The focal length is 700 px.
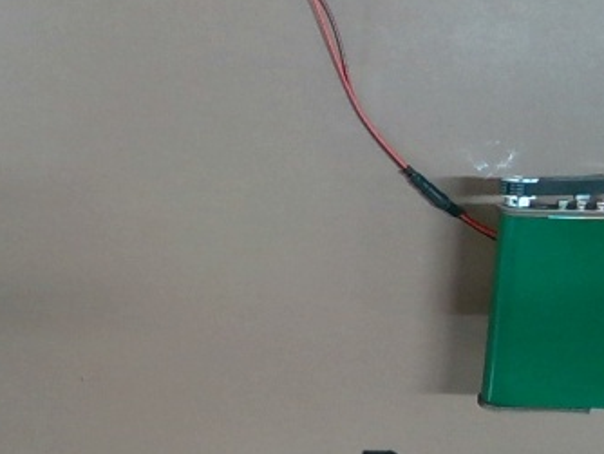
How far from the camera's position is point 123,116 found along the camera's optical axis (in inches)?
21.51

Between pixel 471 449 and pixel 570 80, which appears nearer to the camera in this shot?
pixel 570 80

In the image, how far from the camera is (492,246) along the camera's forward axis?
60.9 centimetres

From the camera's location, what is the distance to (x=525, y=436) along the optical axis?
65.1 cm

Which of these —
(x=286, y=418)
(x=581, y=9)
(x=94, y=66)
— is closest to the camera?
(x=94, y=66)

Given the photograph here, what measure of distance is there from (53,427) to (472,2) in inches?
19.55

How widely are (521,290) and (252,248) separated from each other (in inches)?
8.18

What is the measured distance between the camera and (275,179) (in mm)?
574

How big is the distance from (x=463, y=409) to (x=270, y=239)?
0.751 feet

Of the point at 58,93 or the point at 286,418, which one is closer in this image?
the point at 58,93

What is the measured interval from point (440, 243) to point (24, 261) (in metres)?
0.346

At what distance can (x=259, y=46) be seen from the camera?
0.549 metres

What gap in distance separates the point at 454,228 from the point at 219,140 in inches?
8.18

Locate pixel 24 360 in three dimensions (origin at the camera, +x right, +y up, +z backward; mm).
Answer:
(-238, -115, -578)

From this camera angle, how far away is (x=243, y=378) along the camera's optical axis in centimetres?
60.7

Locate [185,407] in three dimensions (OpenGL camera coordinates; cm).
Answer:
(-10.2, -15.7, -60.6)

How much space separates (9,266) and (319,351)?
27.1cm

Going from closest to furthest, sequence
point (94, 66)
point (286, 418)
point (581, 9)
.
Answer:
1. point (94, 66)
2. point (581, 9)
3. point (286, 418)

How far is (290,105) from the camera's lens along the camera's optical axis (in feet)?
1.845

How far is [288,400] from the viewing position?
61.7 cm

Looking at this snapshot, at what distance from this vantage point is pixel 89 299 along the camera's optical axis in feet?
1.884

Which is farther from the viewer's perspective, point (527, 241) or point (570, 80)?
point (570, 80)

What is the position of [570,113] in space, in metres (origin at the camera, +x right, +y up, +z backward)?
(0.213, 0.092, -0.593)
